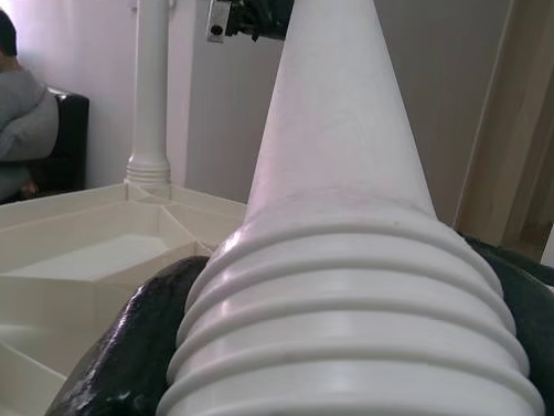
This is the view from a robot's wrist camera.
Prompt: please estimate depth for the point at (142, 102)
Options: 55.0 cm | 91.3 cm
Response: 55.0 cm

Prompt: Where along the depth axis is the point at (459, 283), counting from the camera?
Options: 1.9 cm | 6.0 cm | 3.4 cm
Response: 6.0 cm

Prompt: Estimate depth: the point at (496, 318).
Options: 3.8 cm | 6.1 cm
Response: 6.1 cm

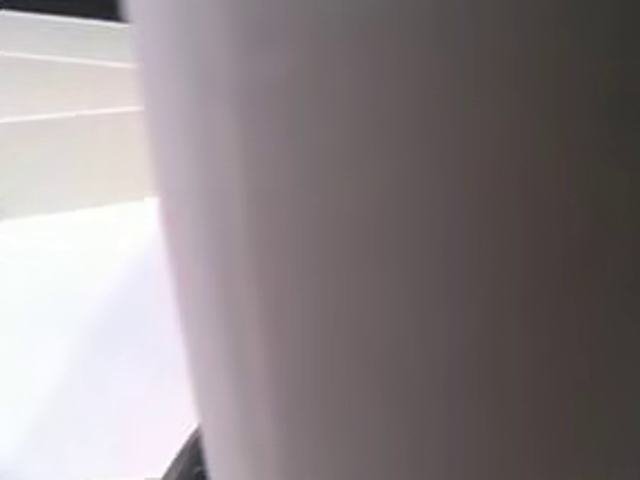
Prompt: please estimate depth for the leg at (607, 301)
Options: 2.2 cm | 4.5 cm | 18.5 cm | 9.1 cm
Response: 4.5 cm

Prompt: Where along the depth axis is the point at (303, 107), counting from the camera?
Options: 2.6 cm | 0.7 cm | 1.3 cm | 4.9 cm
Response: 4.9 cm

Prompt: Estimate depth: the point at (227, 145).
Options: 22.2 cm | 2.7 cm | 10.9 cm | 5.4 cm
Response: 5.4 cm

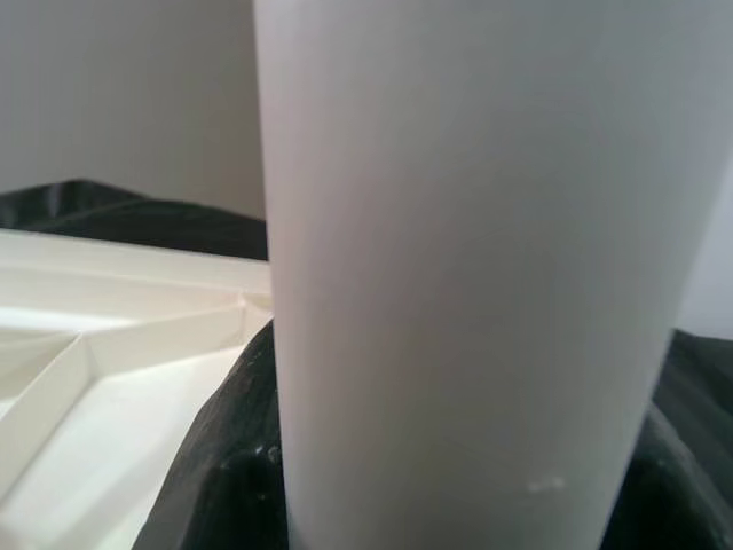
Prompt: please estimate depth for the leg at (480, 264)
Options: 4.9 cm | 0.8 cm | 1.5 cm | 2.7 cm
Response: 4.9 cm

Prompt: Where along the depth axis is the point at (543, 16), counting from the camera?
Options: 4.1 cm | 8.1 cm | 1.0 cm | 2.1 cm
Response: 4.1 cm

Prompt: Estimate depth: the point at (206, 438).
Options: 3.7 cm | 6.2 cm
Response: 6.2 cm

